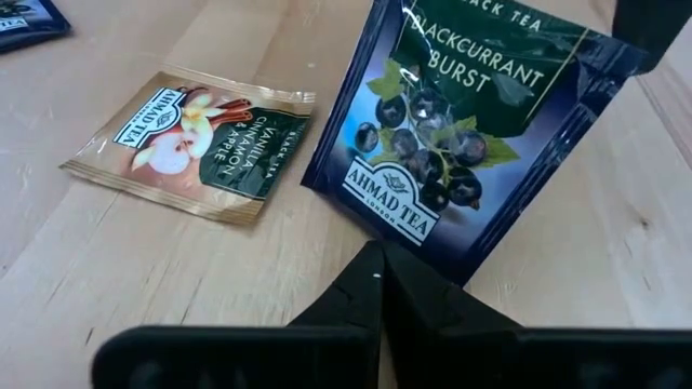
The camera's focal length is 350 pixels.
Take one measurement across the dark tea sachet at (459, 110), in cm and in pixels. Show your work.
Physical span ≈ 6.4 cm
Edges: (358, 46), (554, 170)
Span in the image = sqrt((554 - 358)^2 + (170 - 46)^2) = 232 px
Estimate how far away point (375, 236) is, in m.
0.105
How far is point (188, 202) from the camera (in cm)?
10.8
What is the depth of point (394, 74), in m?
0.098
